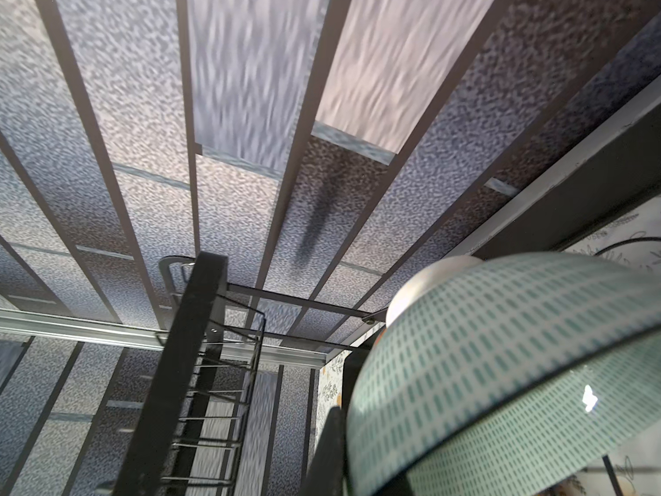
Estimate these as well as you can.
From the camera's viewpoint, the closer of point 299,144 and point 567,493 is point 567,493.
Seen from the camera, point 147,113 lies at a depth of twenty-seven centimetres.
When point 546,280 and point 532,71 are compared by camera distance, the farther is point 532,71.
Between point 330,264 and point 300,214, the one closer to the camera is point 300,214.
